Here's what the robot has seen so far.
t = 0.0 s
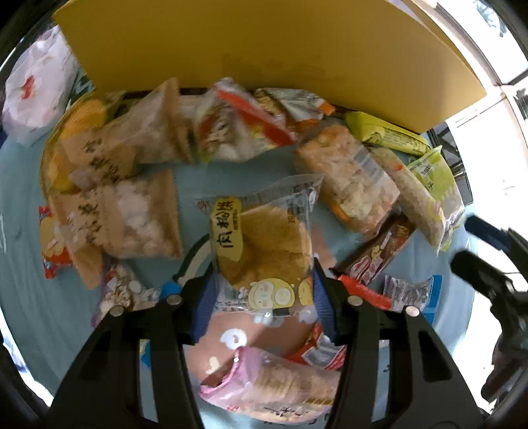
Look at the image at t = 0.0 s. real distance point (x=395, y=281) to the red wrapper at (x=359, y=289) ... 4.9 cm
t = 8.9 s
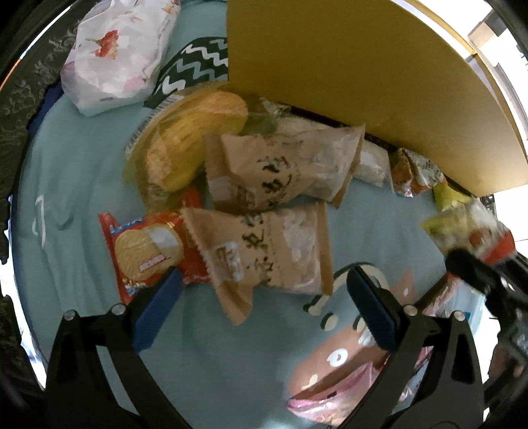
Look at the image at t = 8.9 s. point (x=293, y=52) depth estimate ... 8.5 cm
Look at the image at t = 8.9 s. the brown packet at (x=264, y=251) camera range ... 9.7 cm
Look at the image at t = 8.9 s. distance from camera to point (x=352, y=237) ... 14.2 cm
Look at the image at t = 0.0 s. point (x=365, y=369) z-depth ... 4.1 cm
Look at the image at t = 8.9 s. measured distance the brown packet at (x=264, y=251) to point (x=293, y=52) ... 10.8 cm
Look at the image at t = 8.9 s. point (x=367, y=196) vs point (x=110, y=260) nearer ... point (x=110, y=260)
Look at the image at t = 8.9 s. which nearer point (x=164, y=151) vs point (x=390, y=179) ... point (x=164, y=151)
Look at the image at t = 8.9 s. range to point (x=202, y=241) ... 9.1 cm
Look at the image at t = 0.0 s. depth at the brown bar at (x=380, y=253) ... 13.4 cm
